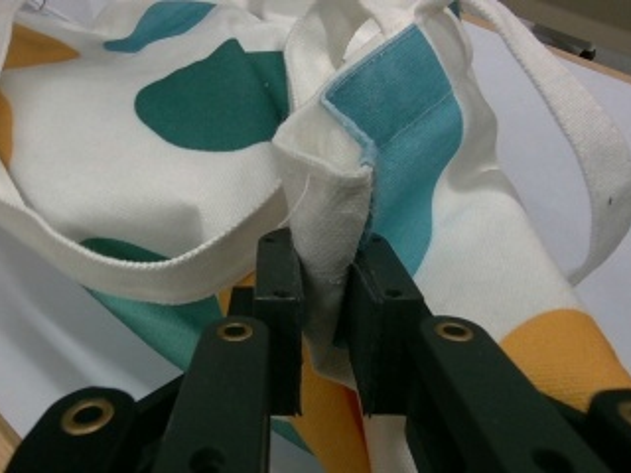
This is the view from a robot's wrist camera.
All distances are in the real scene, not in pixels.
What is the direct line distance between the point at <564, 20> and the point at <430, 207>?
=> 146.5 centimetres.
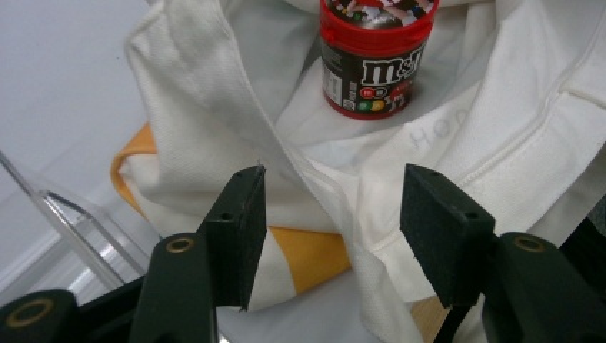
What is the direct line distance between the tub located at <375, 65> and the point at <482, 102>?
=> 5.9 centimetres.
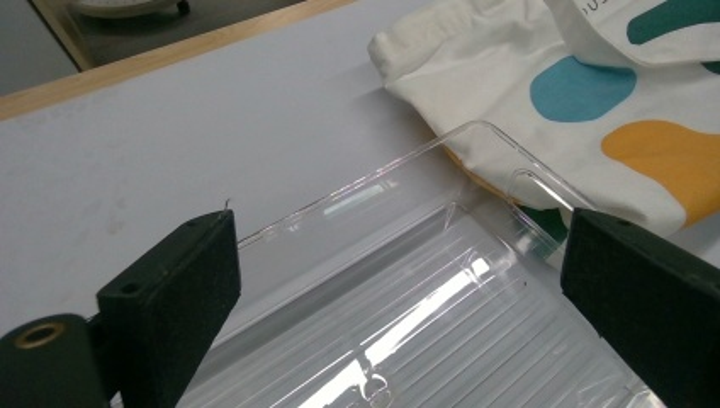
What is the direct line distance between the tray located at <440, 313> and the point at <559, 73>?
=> 19.8 centimetres.
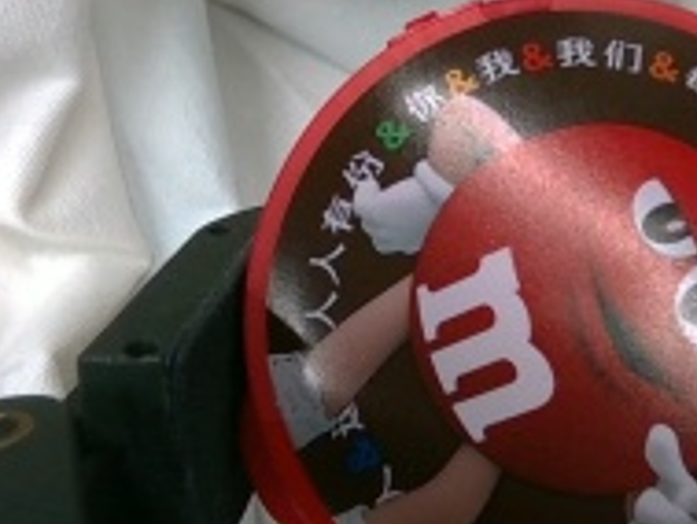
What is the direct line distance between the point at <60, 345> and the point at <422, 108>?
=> 9.7 centimetres.
